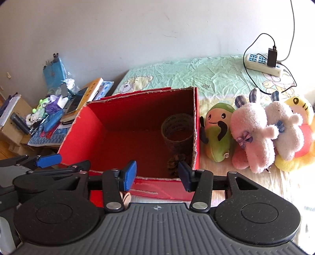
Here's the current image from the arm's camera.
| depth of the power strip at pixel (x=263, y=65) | 413 mm |
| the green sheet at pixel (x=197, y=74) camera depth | 525 mm |
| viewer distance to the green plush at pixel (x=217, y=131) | 269 mm |
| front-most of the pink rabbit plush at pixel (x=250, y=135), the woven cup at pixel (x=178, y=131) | The pink rabbit plush |
